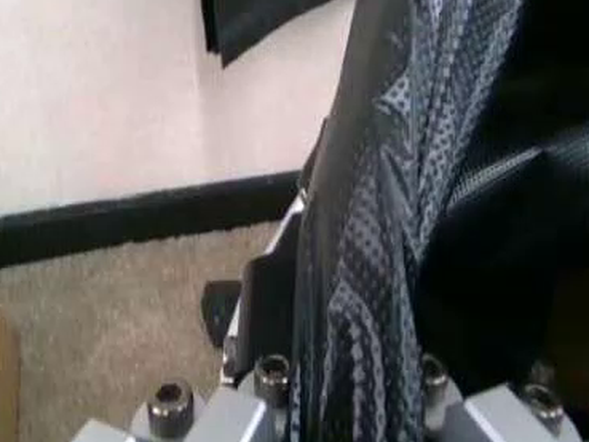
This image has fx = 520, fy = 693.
Say the depth of the spot at pixel (35, 248). Report lengths in m. A rough figure will do. -> 0.50
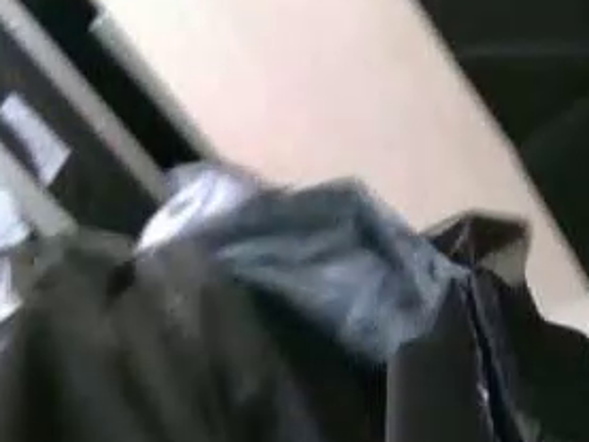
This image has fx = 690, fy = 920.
Say the depth of the spot at pixel (543, 75). Report lengths in m. A rough figure will do. -> 0.38
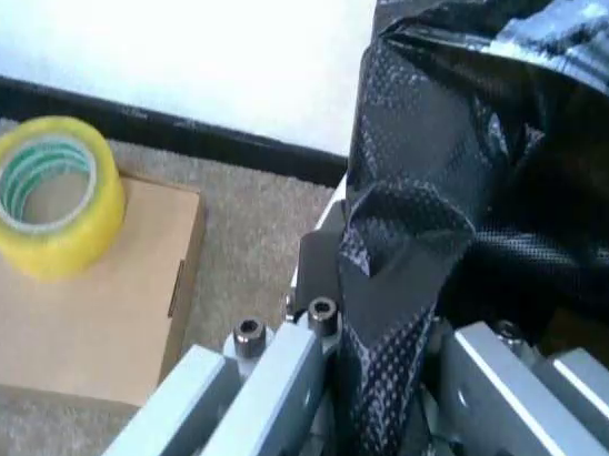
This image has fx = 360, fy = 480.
Say the depth of the spot at pixel (40, 303). Report lengths in m. A rough figure will do. -> 0.35
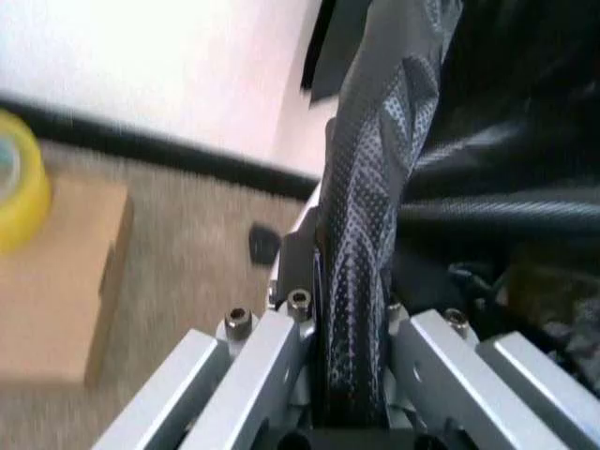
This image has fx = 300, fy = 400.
Say the depth of the spot at pixel (239, 191). Report lengths in m. A rough figure will do. -> 0.53
